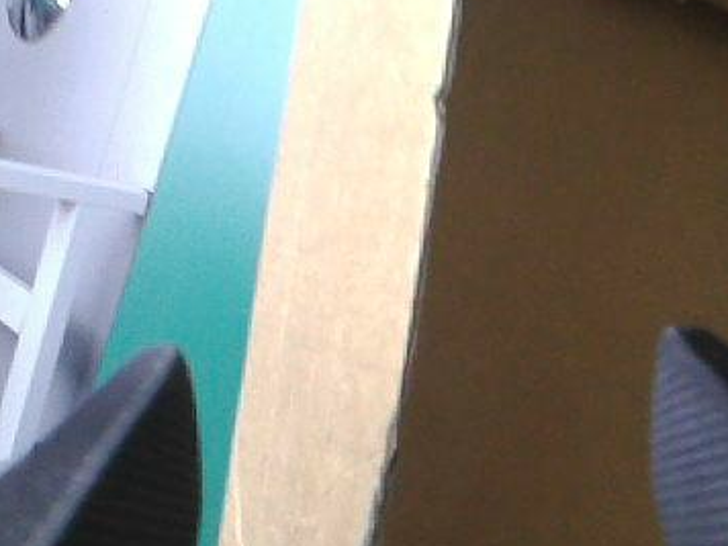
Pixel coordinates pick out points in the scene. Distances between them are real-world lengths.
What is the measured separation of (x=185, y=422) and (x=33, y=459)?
2.5cm

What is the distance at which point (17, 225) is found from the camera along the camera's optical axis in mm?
2850

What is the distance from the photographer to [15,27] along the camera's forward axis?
3.128 metres

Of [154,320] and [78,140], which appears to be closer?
[154,320]

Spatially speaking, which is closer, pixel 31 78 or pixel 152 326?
pixel 152 326

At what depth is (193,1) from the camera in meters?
2.416

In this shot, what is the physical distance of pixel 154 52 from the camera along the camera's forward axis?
2.509 metres

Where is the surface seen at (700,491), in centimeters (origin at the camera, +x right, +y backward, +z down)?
(3.4, -10.4, 2.2)

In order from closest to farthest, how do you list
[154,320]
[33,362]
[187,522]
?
[187,522] → [154,320] → [33,362]

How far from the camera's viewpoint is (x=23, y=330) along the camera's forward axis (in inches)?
99.22

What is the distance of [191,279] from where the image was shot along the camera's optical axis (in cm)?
59.9

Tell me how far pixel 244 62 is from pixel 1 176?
5.912 feet

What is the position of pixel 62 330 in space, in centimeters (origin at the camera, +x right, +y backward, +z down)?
(-72.2, -251.5, 13.2)

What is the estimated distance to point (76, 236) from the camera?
8.067 ft

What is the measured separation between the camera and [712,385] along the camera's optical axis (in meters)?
0.100

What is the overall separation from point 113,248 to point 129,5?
2.135 feet

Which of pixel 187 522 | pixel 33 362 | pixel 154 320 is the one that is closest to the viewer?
pixel 187 522

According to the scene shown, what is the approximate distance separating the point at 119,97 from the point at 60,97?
1.069 ft

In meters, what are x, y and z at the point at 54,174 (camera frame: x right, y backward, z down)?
(-0.699, -2.322, -0.225)

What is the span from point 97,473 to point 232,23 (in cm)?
54.1

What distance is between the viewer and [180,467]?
116mm

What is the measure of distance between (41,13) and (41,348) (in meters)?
1.104
